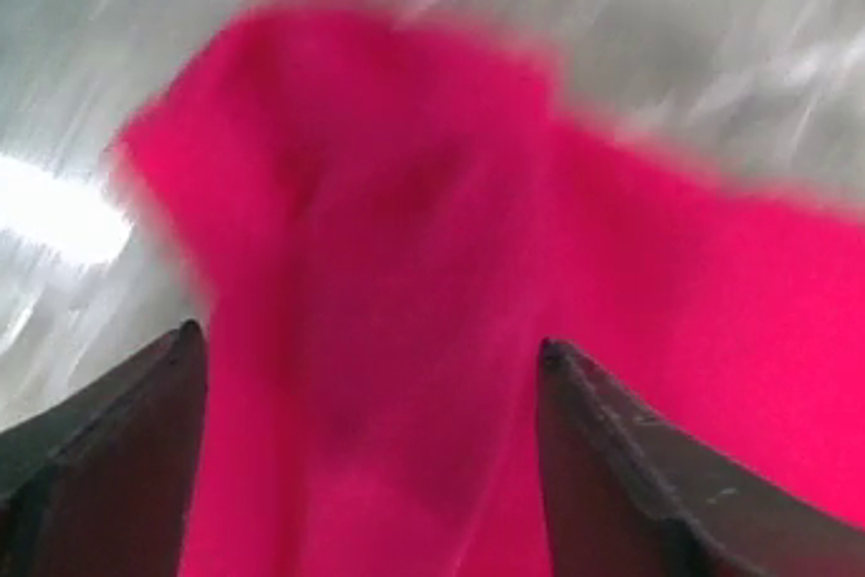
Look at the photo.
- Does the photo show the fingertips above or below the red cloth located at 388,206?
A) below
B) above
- A
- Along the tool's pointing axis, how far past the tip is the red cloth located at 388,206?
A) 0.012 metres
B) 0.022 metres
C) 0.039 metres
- C
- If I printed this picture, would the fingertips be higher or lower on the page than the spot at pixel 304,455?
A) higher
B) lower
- A
